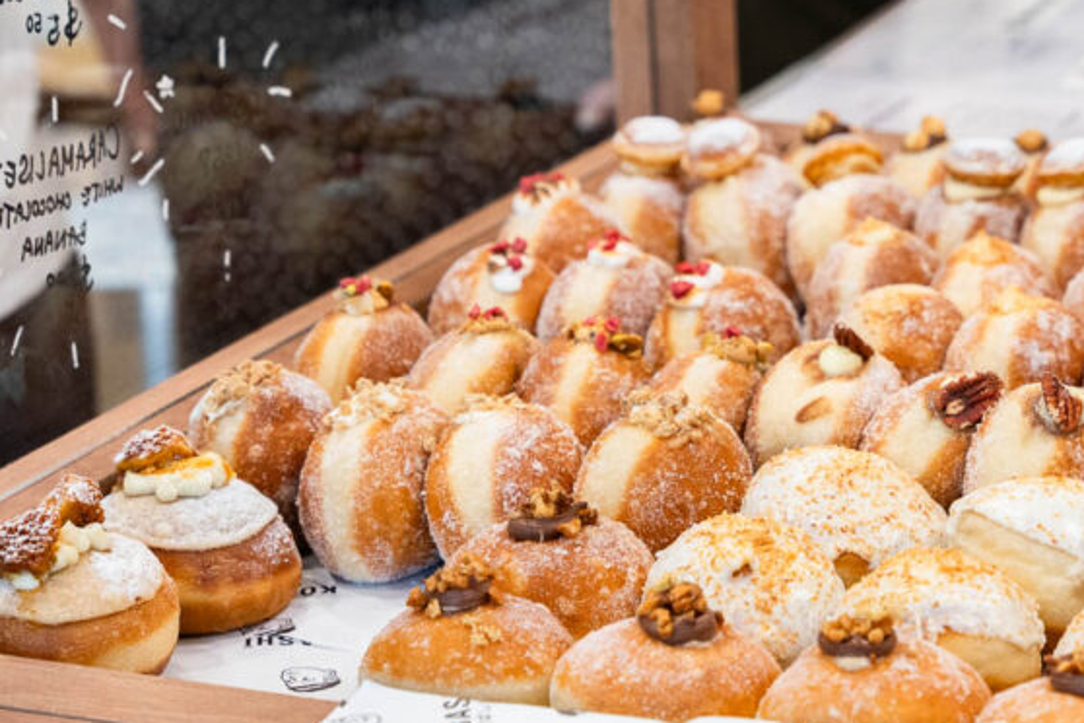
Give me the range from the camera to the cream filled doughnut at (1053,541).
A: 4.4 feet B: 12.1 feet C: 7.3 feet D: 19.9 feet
A

